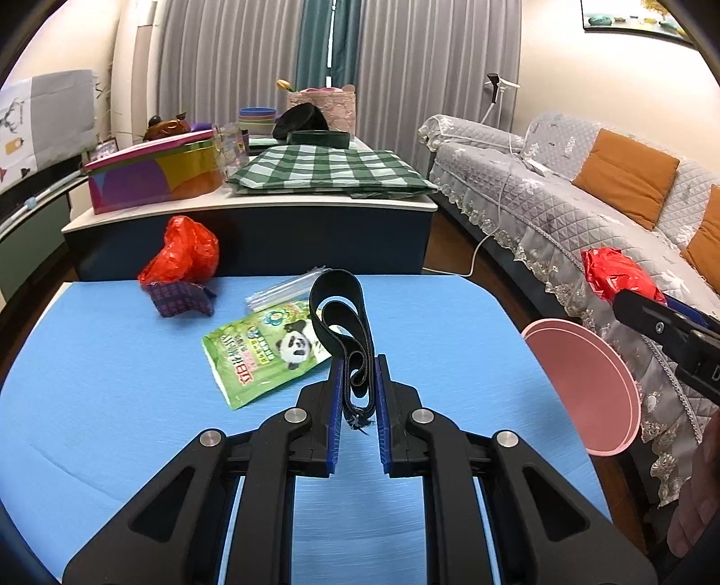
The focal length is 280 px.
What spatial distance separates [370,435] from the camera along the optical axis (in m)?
0.19

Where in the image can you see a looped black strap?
(344,324)

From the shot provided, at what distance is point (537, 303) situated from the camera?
757 millimetres

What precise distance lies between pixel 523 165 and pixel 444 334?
1249 millimetres

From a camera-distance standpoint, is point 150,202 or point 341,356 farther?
point 150,202

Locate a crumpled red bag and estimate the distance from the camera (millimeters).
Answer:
[182, 251], 233 millimeters

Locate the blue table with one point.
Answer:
(112, 383)

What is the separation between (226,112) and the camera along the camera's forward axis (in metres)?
1.56

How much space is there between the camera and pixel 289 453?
0.06 m

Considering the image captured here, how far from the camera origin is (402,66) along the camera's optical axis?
152.9cm

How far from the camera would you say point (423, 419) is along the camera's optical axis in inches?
2.89

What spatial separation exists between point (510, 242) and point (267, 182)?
857mm

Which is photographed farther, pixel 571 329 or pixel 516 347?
pixel 571 329

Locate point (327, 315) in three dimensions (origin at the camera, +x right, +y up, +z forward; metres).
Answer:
(-0.015, -0.010, 0.125)

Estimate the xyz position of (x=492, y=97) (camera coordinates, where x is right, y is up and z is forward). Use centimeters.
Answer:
(101.3, 150.6, 155.3)

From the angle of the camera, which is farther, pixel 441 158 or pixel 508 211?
pixel 441 158

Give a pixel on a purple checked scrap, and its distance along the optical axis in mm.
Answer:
(182,303), 269 mm

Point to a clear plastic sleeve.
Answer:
(283,288)

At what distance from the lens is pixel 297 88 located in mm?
1532

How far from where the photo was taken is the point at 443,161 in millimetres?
1381

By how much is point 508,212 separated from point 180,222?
0.98 m

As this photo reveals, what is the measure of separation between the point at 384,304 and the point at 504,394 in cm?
16.4

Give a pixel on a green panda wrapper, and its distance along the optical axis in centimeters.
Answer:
[266, 351], 23.9 centimeters
